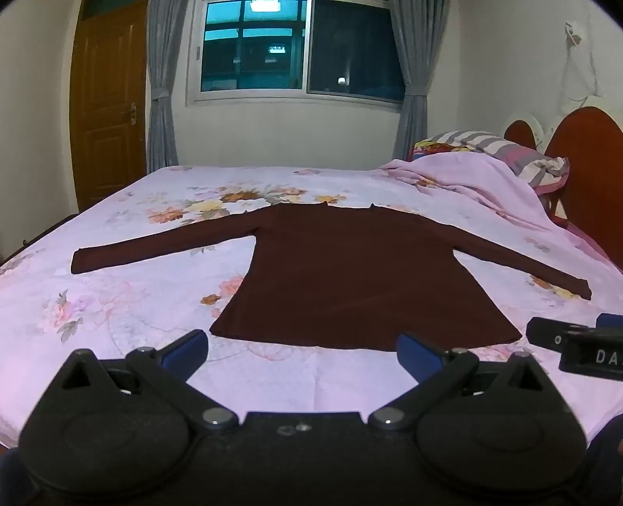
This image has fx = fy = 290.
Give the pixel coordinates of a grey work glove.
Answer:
I don't see a grey work glove.
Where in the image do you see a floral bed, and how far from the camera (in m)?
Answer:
(116, 311), 0.35 m
